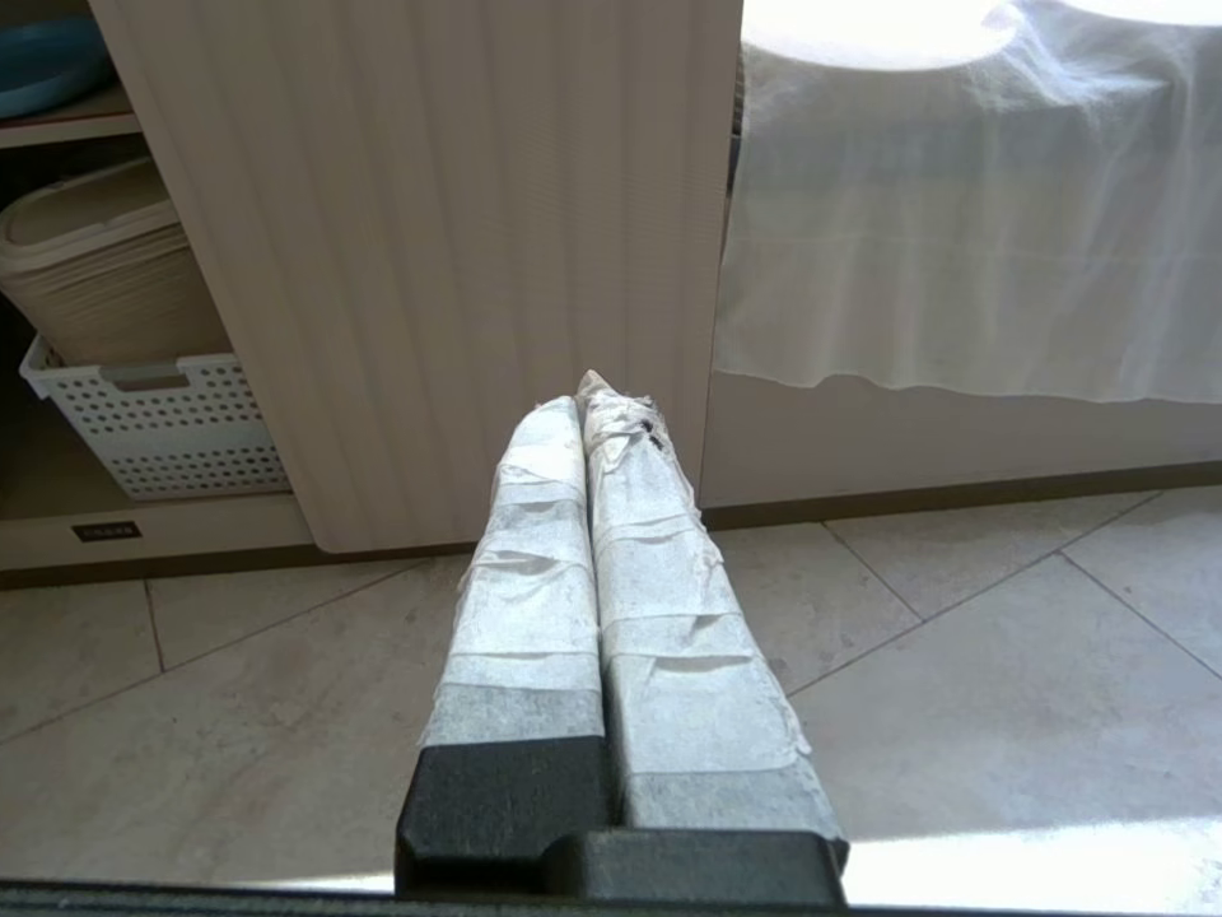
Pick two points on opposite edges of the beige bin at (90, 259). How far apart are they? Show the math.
True size: about 18.1 cm
Endpoints: (59, 183), (132, 362)
Size in the image = sqrt((132 - 59)^2 + (362 - 183)^2) = 193 px
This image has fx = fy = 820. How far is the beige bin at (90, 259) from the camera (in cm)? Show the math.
Depth = focal length * true size / size in the image = 820 * 18.1 / 193 = 76.9 cm
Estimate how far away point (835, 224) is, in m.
0.631
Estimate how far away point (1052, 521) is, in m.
0.867
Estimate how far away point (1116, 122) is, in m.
0.591
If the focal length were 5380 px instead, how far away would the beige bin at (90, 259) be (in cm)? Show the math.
Depth = focal length * true size / size in the image = 5380 * 18.1 / 193 = 504.5 cm
